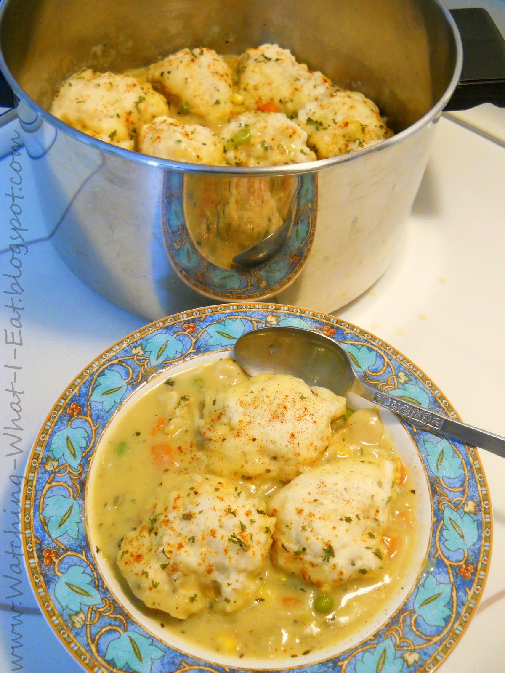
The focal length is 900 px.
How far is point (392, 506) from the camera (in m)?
0.45
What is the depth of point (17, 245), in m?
0.61
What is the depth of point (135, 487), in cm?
44.7
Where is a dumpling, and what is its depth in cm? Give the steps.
Position in the image: (197, 547)
Edge pixels: (132, 589), (262, 504)
Span in the image = √((262 - 132)² + (589 - 504)²) = 155 px
True span ≈ 7.2 cm
Distance = focal length × true span / span in the image = 900 × 7.2 / 155 = 41.8 cm
